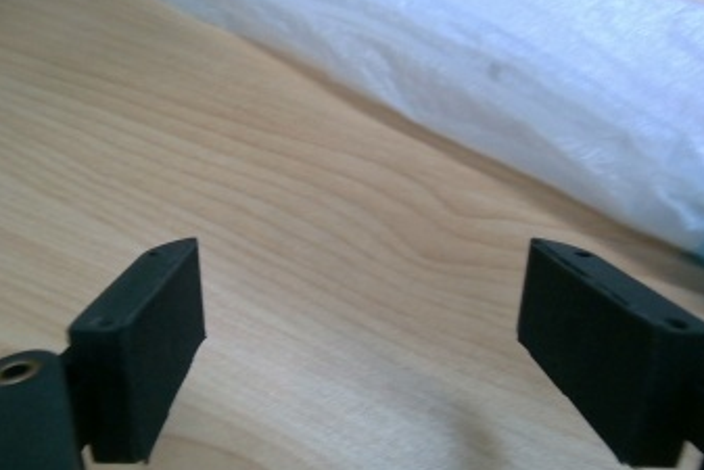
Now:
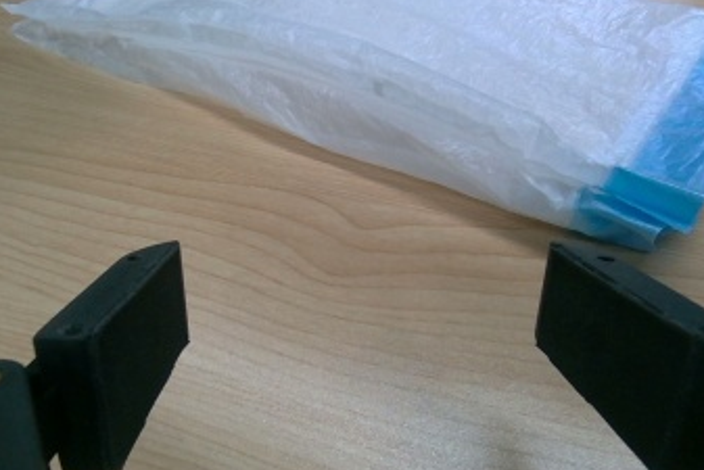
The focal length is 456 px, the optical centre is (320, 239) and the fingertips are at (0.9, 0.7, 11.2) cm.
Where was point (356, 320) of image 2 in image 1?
[452, 309]
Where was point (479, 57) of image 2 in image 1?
[589, 57]
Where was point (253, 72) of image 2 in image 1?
[353, 33]
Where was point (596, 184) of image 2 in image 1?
out of view
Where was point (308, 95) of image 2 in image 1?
[413, 66]
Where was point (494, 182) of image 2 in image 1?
[616, 190]
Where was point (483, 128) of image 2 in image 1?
[612, 131]
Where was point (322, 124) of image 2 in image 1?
[425, 99]
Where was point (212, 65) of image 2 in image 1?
[305, 19]
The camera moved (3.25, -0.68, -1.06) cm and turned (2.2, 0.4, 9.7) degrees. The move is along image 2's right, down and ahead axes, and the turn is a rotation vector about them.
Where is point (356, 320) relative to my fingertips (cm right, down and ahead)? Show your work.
Same point in image 1: (452, 309)
Lens distortion: small
With the camera's turn undone = (452, 309) rotated by (-2.2, -0.4, -9.7) degrees = (461, 304)
Parallax in x = 461 − 356 = 105 px
Pixels from centre = 461 − 320 = 141 px
Depth = (focal length × move right − pixels from centre × move ahead) ÷ parallax = (456 × 3.25 − 141 × (-1.06)) ÷ 105 = (1482 − (-149.46)) ÷ 105 = 1631.46 ÷ 105 = 15.5 cm
Right of the camera = (x − centre x) × depth ÷ focal length = (356 − 320) × 15.5 ÷ 456 = 1.2 cm
Down from the camera = (y − centre y) × depth ÷ focal length = (320 − 239) × 15.5 ÷ 456 = 2.8 cm
Offset = (right, down, depth) − fingertips = (1.2, 2.8, 15.5) − (0.9, 0.7, 11.2) = (0.3, 2.1, 4.3) cm
Between the fingers? no
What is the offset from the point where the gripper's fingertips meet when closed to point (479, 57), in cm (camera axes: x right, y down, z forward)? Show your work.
Same point in image 1: (589, 57)
Lens distortion: small
With the camera's turn undone = (589, 57) rotated by (-2.2, -0.4, -9.7) degrees = (548, 36)
Parallax in x = 548 − 479 = 69 px
Pixels from centre = 548 − 320 = 228 px
Depth = (focal length × move right − pixels from centre × move ahead) ÷ parallax = (456 × 3.25 − 228 × (-1.06)) ÷ 69 = (1482 − (-241.68)) ÷ 69 = 1723.68 ÷ 69 = 25.0 cm
Right of the camera = (x − centre x) × depth ÷ focal length = (479 − 320) × 25.0 ÷ 456 = 8.7 cm
Down from the camera = (y − centre y) × depth ÷ focal length = (57 − 239) × 25.0 ÷ 456 = -10.0 cm
Offset = (right, down, depth) − fingertips = (8.7, -10.0, 25.0) − (0.9, 0.7, 11.2) = (7.8, -10.7, 13.8) cm
Between the fingers? no
